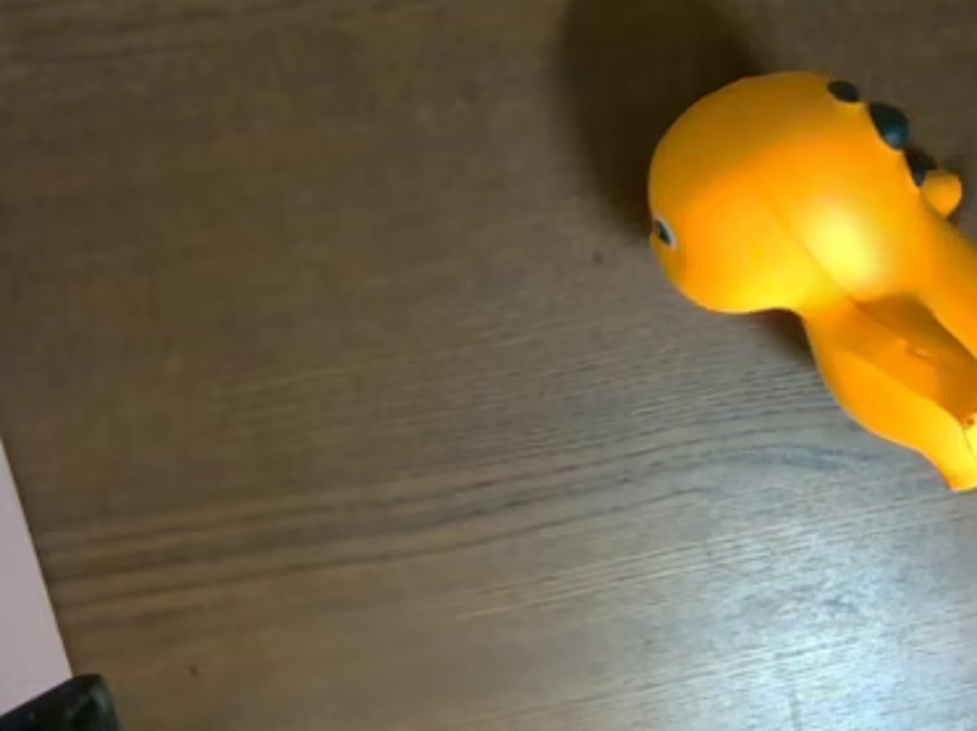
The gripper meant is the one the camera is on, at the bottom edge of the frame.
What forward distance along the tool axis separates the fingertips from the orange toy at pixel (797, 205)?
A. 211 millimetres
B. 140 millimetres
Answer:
B
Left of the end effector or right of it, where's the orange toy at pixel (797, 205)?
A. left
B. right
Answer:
B
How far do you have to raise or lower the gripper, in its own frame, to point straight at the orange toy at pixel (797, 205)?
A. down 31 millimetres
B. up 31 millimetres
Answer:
B
